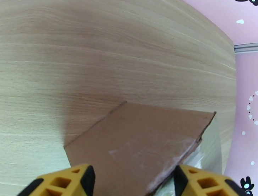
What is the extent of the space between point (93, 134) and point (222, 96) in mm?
461

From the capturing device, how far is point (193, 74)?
0.352m

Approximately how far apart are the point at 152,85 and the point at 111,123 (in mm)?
119

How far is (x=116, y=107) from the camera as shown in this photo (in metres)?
0.247

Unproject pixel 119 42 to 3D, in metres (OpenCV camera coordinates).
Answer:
(-0.016, -0.096, 0.244)

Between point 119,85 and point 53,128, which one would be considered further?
point 119,85

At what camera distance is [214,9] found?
34.6cm

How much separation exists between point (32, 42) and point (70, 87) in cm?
9.4

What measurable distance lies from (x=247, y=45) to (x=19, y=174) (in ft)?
3.043

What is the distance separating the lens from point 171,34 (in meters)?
0.309

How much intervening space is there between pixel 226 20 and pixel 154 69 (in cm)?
39.1

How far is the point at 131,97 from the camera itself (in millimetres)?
261

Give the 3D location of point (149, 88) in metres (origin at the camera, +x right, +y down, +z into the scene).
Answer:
(0.039, -0.018, 0.281)

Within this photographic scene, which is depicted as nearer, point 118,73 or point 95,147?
point 95,147

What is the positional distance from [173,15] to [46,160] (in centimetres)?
39.9

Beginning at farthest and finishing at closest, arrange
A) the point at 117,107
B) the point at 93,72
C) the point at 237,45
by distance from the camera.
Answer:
the point at 237,45
the point at 117,107
the point at 93,72

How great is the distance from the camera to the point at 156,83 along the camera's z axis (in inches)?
11.41

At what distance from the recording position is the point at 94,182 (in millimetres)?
91

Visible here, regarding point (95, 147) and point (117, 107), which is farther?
point (117, 107)

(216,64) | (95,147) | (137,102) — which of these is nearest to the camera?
(95,147)

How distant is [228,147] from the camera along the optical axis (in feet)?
1.772

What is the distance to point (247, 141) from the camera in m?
0.531

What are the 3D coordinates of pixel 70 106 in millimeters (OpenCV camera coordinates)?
(-86, 13, 208)
